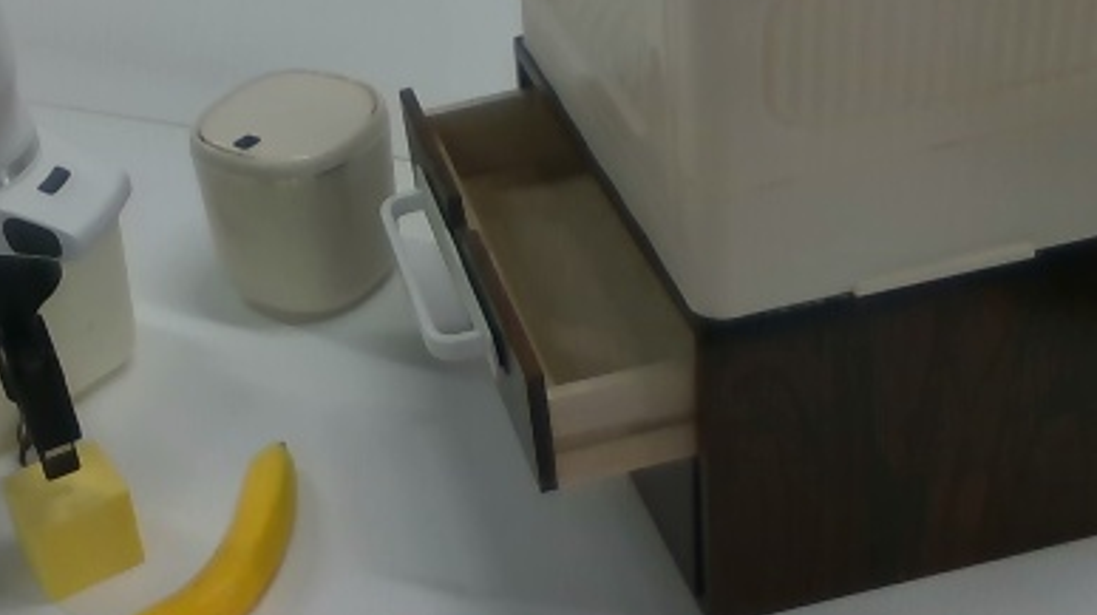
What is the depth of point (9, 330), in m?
0.965
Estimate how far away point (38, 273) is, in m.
0.959
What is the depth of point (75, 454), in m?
1.020
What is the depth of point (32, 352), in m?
0.964
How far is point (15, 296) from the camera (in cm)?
95.4
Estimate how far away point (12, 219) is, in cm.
89.9
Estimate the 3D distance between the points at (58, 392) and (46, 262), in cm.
7.3
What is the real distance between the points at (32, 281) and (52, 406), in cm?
7.1
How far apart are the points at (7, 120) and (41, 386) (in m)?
0.154
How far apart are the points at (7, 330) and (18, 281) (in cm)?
3.2
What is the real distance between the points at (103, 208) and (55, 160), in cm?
4.0
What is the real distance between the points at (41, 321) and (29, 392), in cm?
5.7
